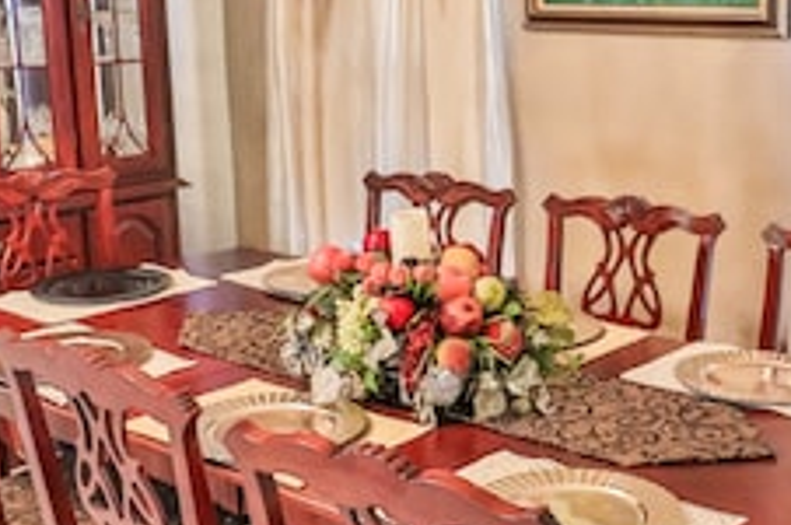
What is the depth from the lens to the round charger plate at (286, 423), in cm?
211.5
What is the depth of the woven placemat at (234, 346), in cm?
253.0
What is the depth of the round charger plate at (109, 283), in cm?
286.9
